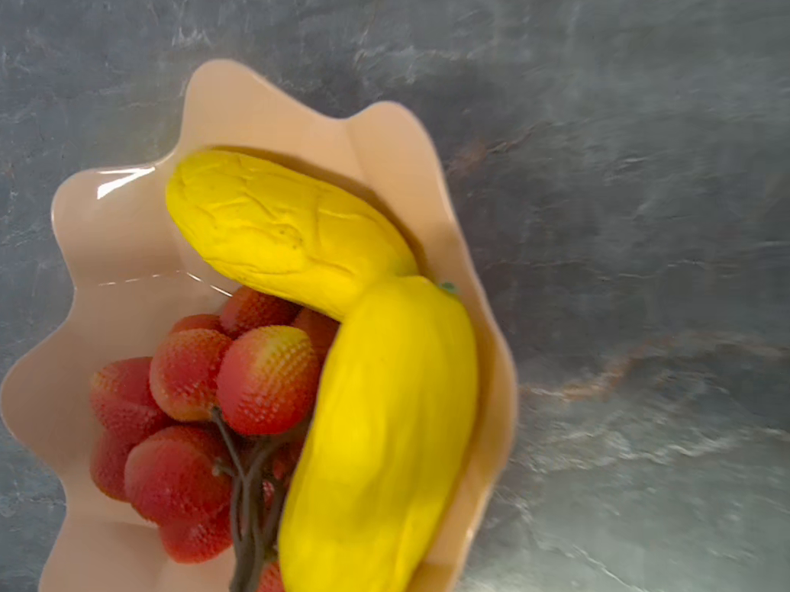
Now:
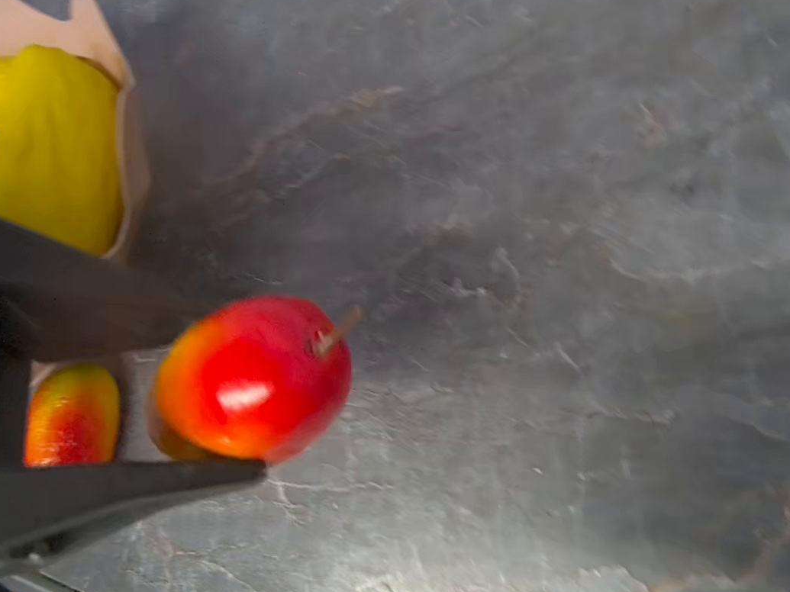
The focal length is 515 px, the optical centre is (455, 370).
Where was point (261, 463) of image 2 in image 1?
moved
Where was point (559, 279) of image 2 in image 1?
out of view
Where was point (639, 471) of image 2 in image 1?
out of view
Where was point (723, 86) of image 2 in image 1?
out of view
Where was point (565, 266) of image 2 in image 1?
out of view
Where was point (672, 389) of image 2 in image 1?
out of view
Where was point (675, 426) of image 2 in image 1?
out of view
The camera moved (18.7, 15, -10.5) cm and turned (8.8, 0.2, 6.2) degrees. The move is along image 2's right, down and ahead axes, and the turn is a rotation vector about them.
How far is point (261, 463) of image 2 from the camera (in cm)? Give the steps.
Match in image 1: it moved, so can't triangulate
Depth ~ 14.7 cm
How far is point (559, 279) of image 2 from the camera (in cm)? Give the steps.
Match in image 1: out of view, so can't triangulate
Depth ~ 23.1 cm
